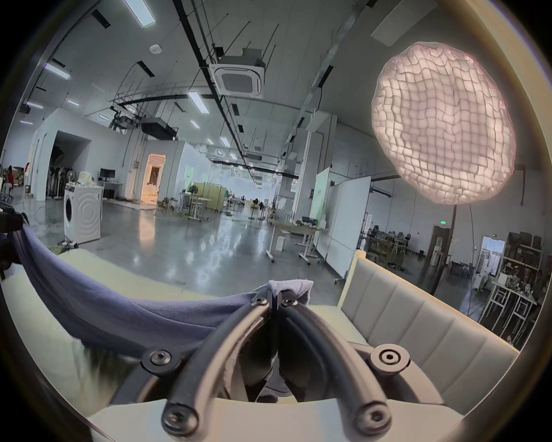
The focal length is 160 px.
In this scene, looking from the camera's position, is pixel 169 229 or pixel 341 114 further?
pixel 341 114

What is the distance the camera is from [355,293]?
0.786 meters

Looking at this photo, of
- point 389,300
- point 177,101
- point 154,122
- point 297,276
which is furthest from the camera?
point 177,101

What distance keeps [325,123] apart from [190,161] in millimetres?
5821

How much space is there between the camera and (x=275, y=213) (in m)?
6.939

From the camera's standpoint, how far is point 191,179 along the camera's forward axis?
21.432ft

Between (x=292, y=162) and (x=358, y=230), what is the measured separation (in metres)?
5.359

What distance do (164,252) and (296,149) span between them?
6.270 m

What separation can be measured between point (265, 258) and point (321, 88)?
466.1cm

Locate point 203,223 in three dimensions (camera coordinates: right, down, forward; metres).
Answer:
(-2.271, 0.073, 4.784)

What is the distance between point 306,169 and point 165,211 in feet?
17.548

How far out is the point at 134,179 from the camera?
515.6 centimetres

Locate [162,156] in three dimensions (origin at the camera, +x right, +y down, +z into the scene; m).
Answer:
(-4.897, -2.764, 5.589)

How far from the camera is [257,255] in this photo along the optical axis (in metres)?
3.160

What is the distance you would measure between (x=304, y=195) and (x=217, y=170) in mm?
3963

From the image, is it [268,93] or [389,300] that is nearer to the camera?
[389,300]

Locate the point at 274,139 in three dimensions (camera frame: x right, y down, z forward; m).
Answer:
(-0.107, -3.839, 7.137)

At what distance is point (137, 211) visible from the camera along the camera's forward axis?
13.298ft

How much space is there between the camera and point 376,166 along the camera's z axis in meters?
7.008

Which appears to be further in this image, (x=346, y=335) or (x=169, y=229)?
(x=169, y=229)

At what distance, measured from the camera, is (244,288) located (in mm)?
1810

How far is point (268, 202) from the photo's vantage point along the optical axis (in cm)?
694.3

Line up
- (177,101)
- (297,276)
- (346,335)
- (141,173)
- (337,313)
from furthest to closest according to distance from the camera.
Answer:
1. (141,173)
2. (177,101)
3. (297,276)
4. (337,313)
5. (346,335)
